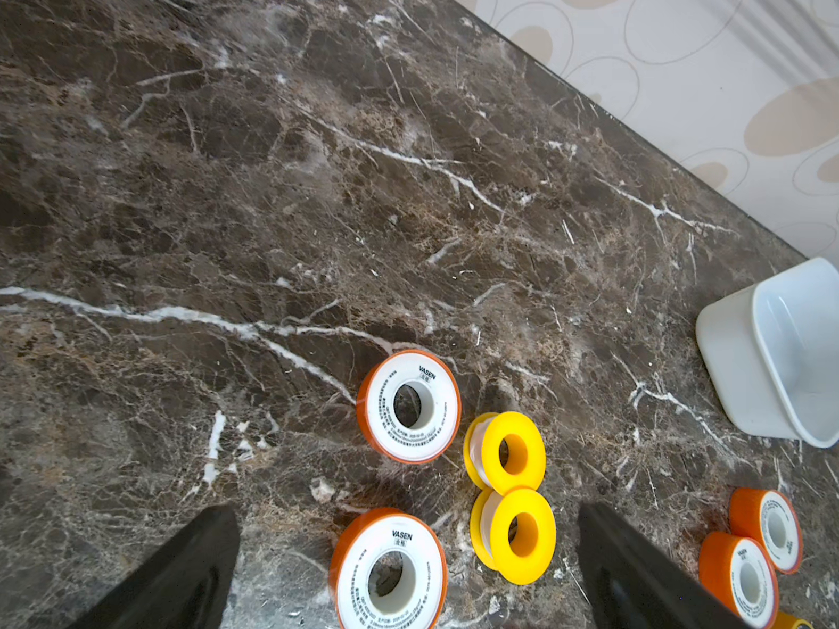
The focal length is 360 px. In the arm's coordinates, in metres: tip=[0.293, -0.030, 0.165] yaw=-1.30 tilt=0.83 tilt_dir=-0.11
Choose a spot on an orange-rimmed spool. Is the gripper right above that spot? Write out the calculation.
Orange-rimmed spool: at (390, 574)
Going straight down, the gripper lands at: (314, 467)
Error right in the picture ≈ 0.055 m
Error up in the picture ≈ -0.066 m
Picture right, in the arm's axes = (cos(yaw), sin(yaw)) = (cos(-1.30), sin(-1.30)) = (0.267, -0.964)
Picture up, in the arm's axes = (-sin(yaw), cos(yaw)) = (0.964, 0.267)
Move = error right × picture right + error up × picture up = 0.055 × (0.267, -0.964) + (-0.066) × (0.964, 0.267) = (-0.049, -0.071) m
Target = tip + move = (0.293, -0.030) + (-0.049, -0.071) = (0.244, -0.101) m
Length of the move = √((-0.049)² + (-0.071)²) = 0.086 m
Lined up (within 0.02 m)? 0.086 ≥ 0.02, so no
